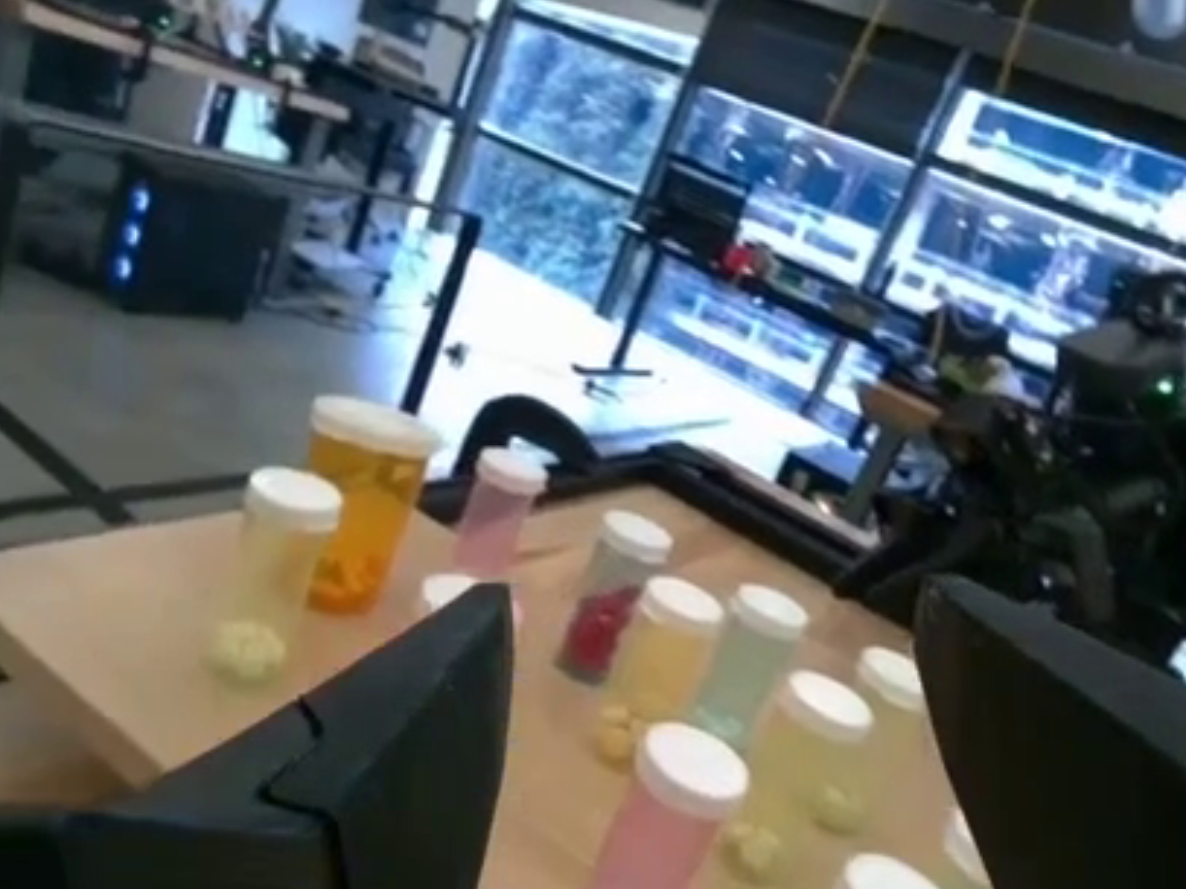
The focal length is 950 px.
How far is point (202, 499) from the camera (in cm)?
217.3
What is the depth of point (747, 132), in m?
4.064
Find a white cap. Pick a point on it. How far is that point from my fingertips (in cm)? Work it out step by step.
Where the fingertips would meet: at (714, 623), depth ≈ 11.0 cm
White cap: at (692, 770), depth ≈ 21.7 cm
Forward = object depth - fingertip depth = 21.7 - 11.0 = 10.7 cm
Right of the fingertips ≈ 0.5 cm
Down from the fingertips ≈ 5.3 cm
Straight-line distance = √(forward² + right² + down²) = √(10.7² + 0.5² + 5.3²) = 12.0 cm
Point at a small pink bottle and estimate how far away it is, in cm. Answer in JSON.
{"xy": [511, 479], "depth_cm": 35.9}
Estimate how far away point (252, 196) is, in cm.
321.0
